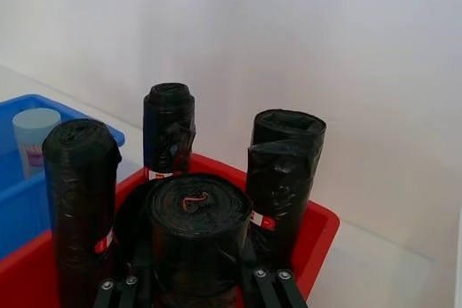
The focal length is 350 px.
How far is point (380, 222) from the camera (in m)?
0.37
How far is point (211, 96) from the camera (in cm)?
44.4
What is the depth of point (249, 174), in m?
0.24
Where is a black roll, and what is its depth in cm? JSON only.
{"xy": [287, 139], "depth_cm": 21.6}
